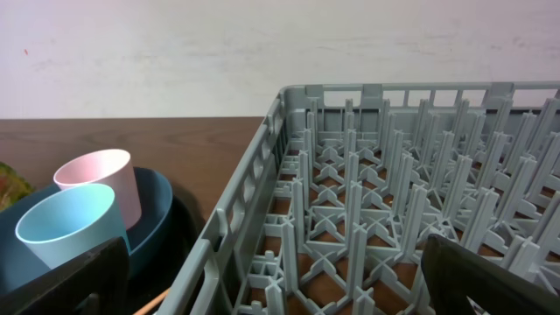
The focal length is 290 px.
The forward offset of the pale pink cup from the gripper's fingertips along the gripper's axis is 21.4 cm.
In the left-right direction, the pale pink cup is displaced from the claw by 19.9 cm left.
